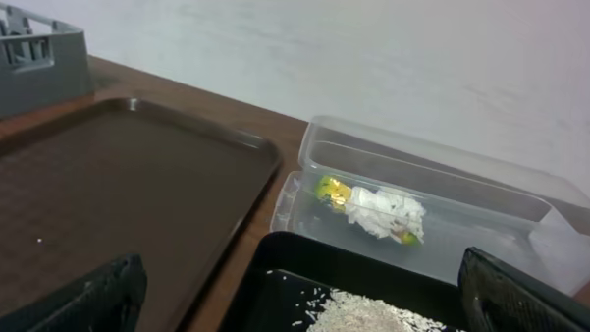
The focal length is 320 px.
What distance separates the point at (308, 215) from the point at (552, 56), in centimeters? 44.4 cm.
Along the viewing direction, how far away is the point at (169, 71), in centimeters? 66.2 cm.
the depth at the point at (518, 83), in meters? 0.499 m.
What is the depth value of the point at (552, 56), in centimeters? 47.2 cm.
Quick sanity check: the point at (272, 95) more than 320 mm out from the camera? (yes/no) Yes.
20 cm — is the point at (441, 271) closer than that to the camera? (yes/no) No.
